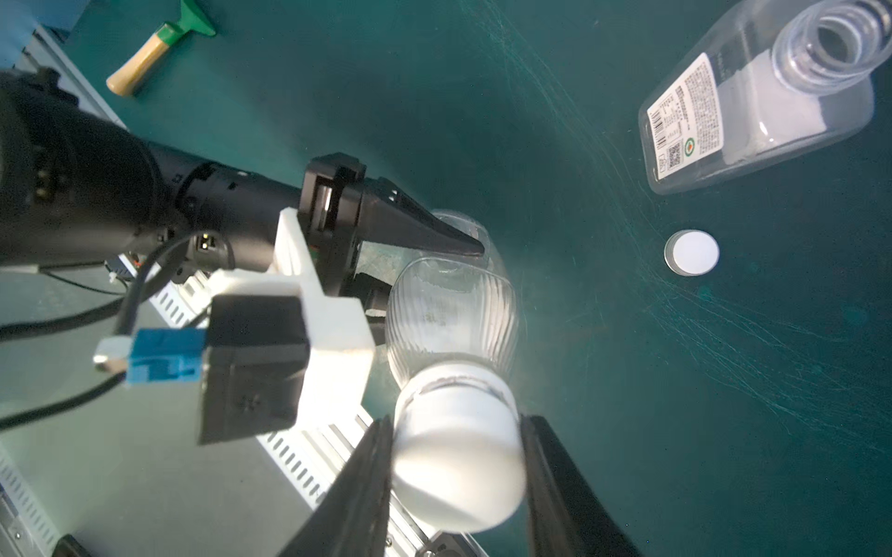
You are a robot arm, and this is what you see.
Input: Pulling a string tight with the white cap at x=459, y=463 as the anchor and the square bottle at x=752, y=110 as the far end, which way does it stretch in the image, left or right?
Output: Right.
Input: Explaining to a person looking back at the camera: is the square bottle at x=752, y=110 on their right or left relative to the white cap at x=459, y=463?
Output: Left.
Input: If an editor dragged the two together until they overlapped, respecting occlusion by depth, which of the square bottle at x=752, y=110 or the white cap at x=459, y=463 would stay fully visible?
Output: The white cap.
